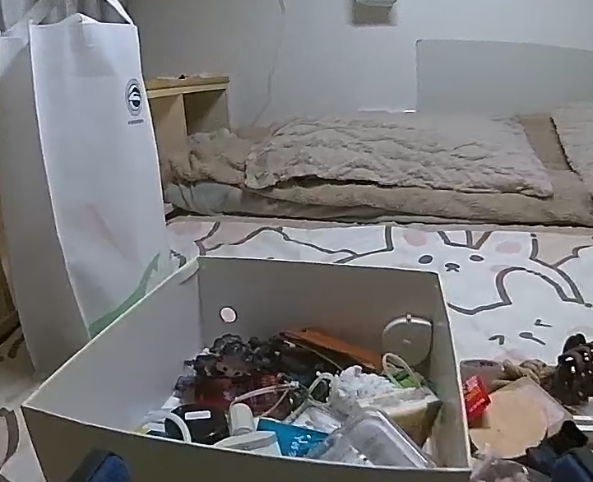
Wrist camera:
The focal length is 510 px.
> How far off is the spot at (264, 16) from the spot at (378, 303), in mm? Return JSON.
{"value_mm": 1180}
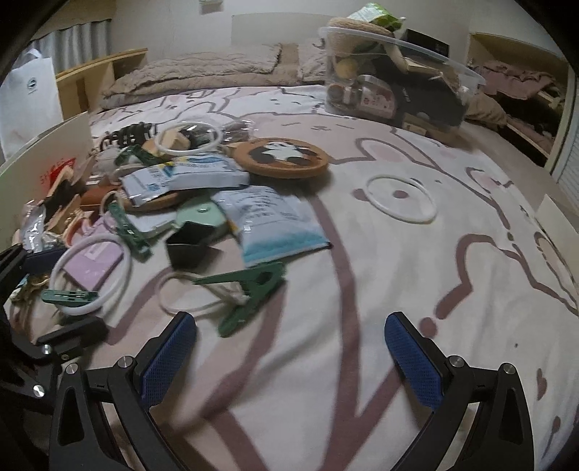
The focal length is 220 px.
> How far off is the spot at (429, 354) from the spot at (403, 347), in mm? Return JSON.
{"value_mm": 18}
